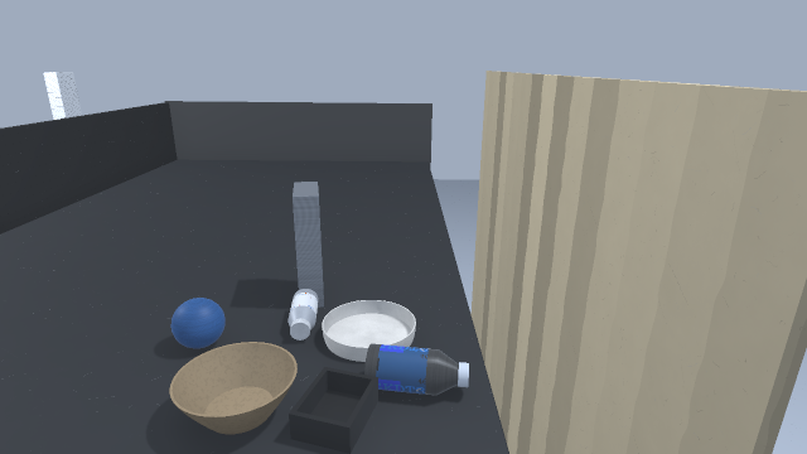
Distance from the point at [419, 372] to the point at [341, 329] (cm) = 20.8 cm
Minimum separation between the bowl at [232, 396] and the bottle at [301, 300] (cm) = 8.3 cm
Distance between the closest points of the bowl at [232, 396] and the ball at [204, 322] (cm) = 7.2 cm
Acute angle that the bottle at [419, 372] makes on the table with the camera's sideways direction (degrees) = 8°
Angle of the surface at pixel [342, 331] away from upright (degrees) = 90°
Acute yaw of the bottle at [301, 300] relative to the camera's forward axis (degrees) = 6°
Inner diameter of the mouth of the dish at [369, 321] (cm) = 14.1 cm
